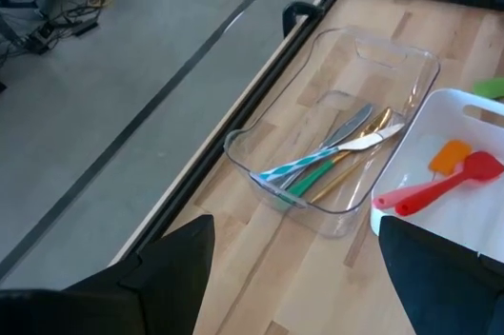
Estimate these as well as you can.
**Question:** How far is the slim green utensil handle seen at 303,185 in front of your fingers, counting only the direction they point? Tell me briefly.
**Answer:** 291 millimetres along the approach axis.

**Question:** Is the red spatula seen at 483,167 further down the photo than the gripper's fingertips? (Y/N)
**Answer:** N.

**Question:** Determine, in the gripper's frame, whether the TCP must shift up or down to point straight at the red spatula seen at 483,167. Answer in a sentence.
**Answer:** In gripper coordinates, pointing straight at the red spatula seen at 483,167 requires the gripper to move down.

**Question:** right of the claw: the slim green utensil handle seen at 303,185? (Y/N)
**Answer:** Y.

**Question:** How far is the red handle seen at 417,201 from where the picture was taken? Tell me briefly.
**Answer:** Approximately 314 millimetres.

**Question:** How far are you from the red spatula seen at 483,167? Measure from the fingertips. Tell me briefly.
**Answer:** Around 379 millimetres, I'd say.

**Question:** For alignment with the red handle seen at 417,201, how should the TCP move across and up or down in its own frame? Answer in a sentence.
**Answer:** To center the red handle seen at 417,201 on the tool axis, the gripper moves 141 millimetres to the right and 78 millimetres down.

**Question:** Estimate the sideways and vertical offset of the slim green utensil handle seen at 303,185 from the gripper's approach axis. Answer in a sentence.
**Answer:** Go 34 millimetres to the right and 101 millimetres down.

